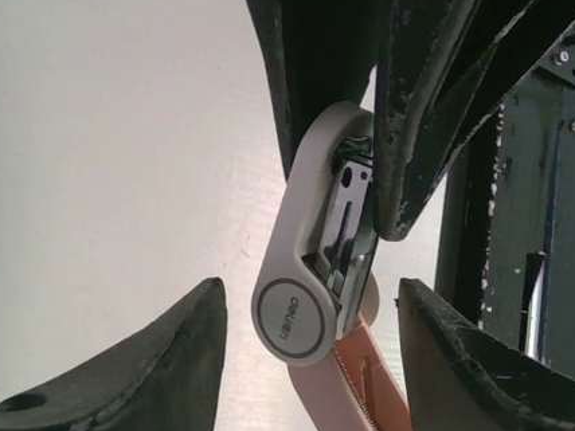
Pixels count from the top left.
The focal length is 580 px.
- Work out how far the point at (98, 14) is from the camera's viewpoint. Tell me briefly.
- It's about 11.0 inches away.
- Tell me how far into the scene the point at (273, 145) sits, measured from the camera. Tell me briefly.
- Estimated at 12.5 inches.
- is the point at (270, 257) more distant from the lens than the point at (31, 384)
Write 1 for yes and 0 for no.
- 0
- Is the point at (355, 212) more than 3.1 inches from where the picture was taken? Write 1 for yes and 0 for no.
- 1
